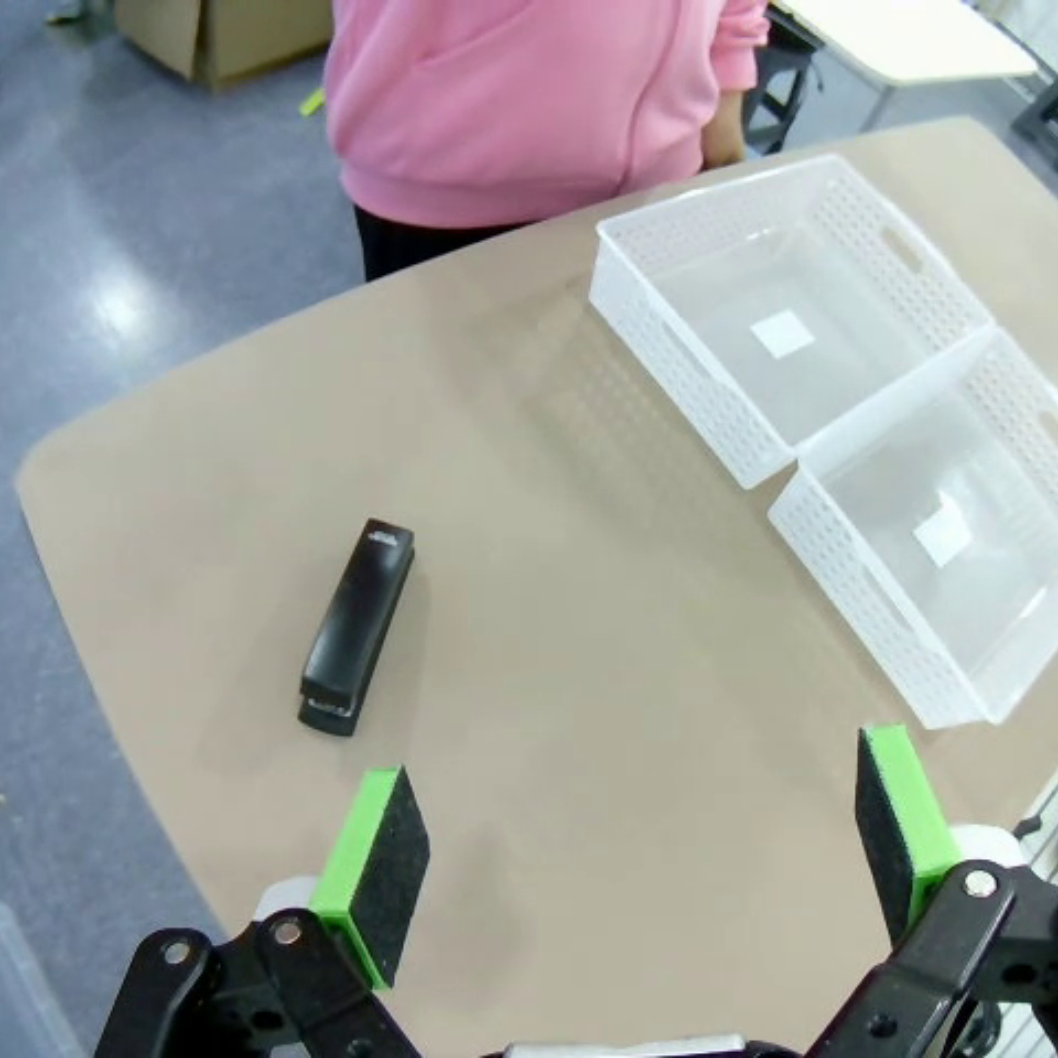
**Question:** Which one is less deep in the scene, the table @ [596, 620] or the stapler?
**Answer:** stapler

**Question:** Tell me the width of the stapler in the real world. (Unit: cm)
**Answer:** 3.2

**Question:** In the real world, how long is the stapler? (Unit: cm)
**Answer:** 12.2

